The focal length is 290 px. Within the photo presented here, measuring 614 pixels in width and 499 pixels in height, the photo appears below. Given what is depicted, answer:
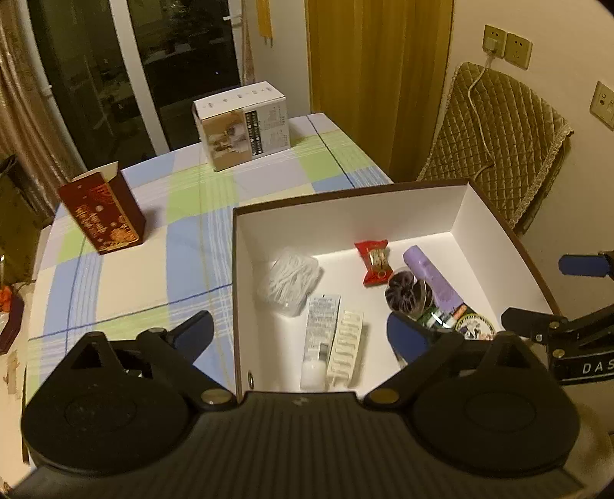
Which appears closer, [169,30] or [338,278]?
[338,278]

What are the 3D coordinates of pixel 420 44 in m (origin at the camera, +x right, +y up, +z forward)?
(0.367, 0.620, 0.666)

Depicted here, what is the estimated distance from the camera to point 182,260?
449 mm

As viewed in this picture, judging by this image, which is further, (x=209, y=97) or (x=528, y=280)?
(x=209, y=97)

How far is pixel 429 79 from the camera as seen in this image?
77.7 cm

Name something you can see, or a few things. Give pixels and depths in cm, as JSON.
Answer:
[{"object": "white carton", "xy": [242, 119], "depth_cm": 53.2}, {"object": "dark red carton", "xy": [102, 215], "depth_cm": 40.3}, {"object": "checked tablecloth", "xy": [184, 246], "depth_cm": 46.8}, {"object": "container", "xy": [235, 292], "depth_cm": 27.5}]

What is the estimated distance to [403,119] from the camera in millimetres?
868

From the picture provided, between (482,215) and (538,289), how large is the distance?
0.139 meters

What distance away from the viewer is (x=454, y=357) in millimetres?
77

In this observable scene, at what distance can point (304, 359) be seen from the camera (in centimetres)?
31.2

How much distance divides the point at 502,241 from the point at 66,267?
0.771 meters

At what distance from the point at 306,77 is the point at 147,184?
50.0 centimetres

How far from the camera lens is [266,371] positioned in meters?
0.324

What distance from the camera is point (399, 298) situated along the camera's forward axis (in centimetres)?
35.3

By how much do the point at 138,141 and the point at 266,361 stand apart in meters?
2.227

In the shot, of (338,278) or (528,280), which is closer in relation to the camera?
(528,280)

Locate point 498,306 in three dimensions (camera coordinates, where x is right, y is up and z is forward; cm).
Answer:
(28.0, -8.6, 32.9)

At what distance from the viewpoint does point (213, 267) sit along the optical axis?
17.18 inches
